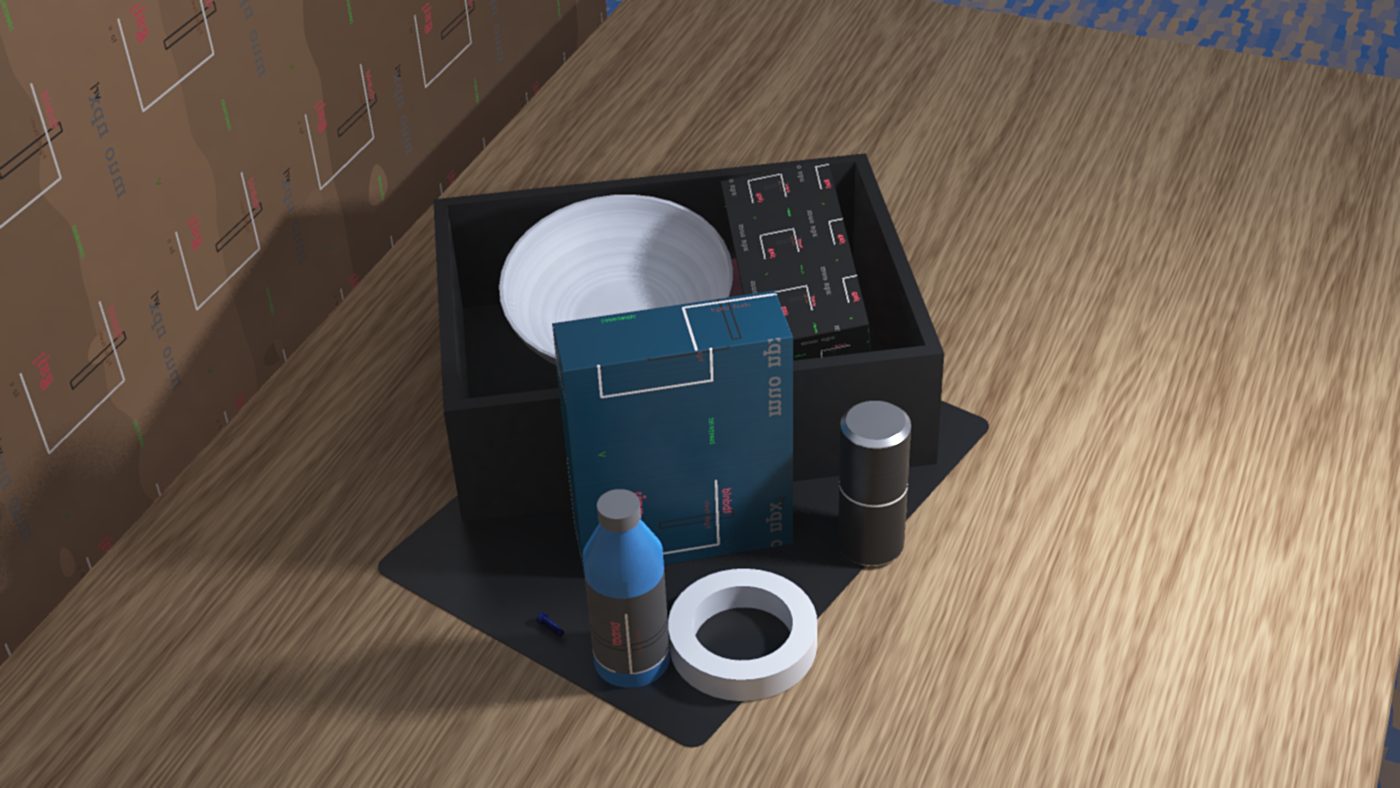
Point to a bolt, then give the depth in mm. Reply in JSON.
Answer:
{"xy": [549, 624], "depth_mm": 1379}

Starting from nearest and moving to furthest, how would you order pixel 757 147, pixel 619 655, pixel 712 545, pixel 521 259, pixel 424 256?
pixel 619 655 → pixel 712 545 → pixel 521 259 → pixel 424 256 → pixel 757 147

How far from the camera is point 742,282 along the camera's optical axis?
4.835 feet

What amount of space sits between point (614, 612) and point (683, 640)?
77mm

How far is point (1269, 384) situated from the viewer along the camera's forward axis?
5.178 feet

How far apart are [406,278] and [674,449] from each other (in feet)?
1.621

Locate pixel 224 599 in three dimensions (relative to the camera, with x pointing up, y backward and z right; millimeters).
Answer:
(-163, -1422, -377)

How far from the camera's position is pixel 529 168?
1885mm

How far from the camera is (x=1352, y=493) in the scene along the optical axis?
1.470m

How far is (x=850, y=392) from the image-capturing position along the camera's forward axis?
57.00 inches

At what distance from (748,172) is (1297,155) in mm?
611

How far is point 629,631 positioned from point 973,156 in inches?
31.04

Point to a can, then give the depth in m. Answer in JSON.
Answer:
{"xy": [873, 482], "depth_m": 1.360}

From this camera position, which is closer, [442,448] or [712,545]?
[712,545]

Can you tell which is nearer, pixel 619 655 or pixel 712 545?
pixel 619 655

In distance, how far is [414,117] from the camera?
194.9 centimetres

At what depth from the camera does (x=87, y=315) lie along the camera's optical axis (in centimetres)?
151.9

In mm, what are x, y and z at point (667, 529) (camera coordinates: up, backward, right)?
(-106, -1408, -25)

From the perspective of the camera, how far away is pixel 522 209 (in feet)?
5.364
